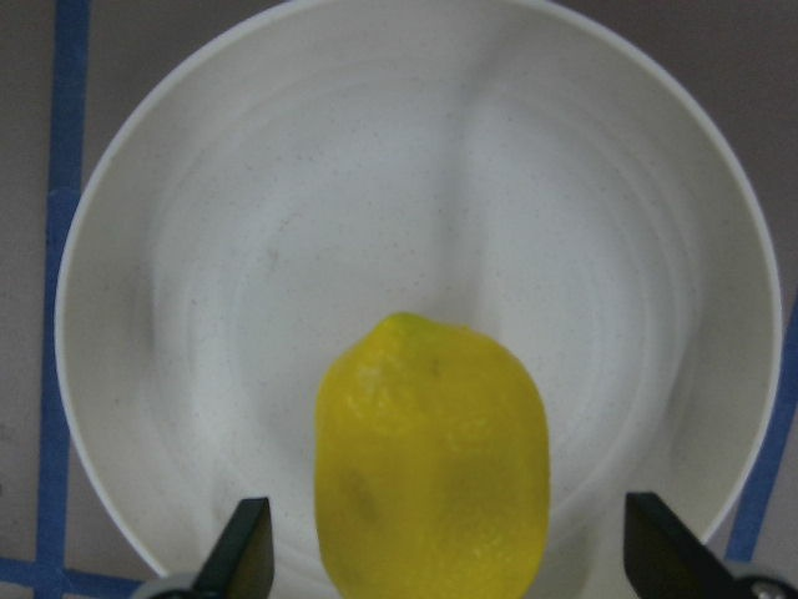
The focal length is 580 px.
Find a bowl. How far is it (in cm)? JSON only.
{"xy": [483, 165], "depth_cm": 17.0}
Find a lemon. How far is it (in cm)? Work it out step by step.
Position in the image: (433, 437)
Endpoints: (317, 456), (548, 456)
Span in pixels = 548 - 317 = 231 px
Real span ≈ 5.5 cm
Distance = focal length * real span / span in pixels = 580 * 5.5 / 231 = 13.8 cm
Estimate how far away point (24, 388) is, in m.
0.190
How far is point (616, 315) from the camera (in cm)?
17.8
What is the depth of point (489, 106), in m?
0.165
